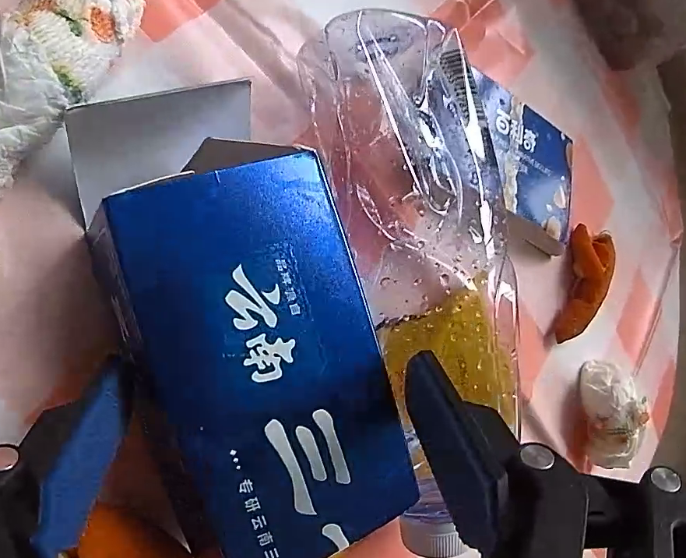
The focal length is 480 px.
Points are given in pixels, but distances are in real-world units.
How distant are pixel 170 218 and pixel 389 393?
0.226 feet

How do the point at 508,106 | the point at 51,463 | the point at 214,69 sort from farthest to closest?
the point at 508,106 > the point at 214,69 > the point at 51,463

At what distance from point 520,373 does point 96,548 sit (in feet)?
0.639

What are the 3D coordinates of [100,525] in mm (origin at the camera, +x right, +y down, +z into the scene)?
(-66, 73, 112)

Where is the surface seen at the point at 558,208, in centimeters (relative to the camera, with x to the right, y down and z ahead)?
(10.4, -3.1, 21.2)

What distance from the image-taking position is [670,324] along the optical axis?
32.9 centimetres

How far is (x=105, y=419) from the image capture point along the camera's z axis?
0.090 metres

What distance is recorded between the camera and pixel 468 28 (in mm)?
207

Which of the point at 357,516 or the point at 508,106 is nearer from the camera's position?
the point at 357,516

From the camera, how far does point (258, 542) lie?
10.1 centimetres

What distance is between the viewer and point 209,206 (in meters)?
0.104

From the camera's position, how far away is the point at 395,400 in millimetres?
122

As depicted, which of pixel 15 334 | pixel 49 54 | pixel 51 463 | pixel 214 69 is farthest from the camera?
pixel 214 69

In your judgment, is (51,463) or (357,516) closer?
(51,463)

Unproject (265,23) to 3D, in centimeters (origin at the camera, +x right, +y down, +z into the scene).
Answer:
(-2.6, -9.2, 15.4)

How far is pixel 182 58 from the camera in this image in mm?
139

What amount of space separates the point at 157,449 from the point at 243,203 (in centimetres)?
7.0

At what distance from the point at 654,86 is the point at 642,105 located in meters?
0.058

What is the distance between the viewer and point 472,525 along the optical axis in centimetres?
7.9

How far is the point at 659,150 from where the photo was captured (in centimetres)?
32.4

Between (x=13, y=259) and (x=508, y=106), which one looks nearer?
(x=13, y=259)

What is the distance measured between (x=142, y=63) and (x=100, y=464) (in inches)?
4.70

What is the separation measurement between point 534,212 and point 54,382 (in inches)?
7.79
